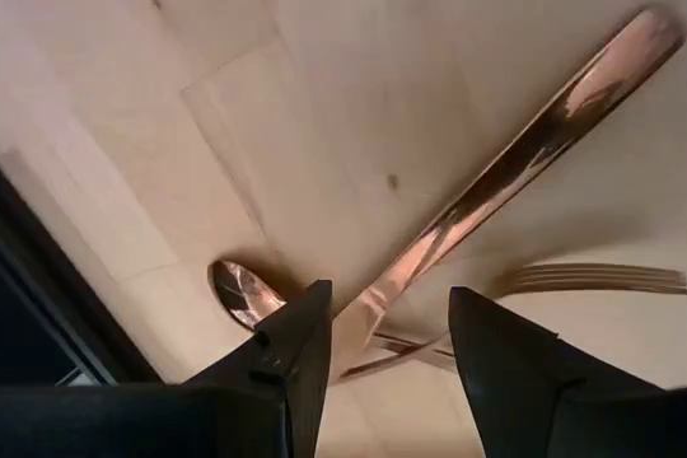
A hand reaching in from which edge of the photo is less likely to knock the fork at column 568, row 275, right or left?
[A] left
[B] right
[A] left
If detections are sorted by top-left-origin y in descending order, which comes first, the long copper handle at column 646, row 42 or the fork at column 568, row 275?
[A] the fork
[B] the long copper handle
[A] the fork
To slide the long copper handle at column 646, row 42 to the nearest side edge of the photo, which way should it move, right or left?
[A] right
[B] left
[A] right
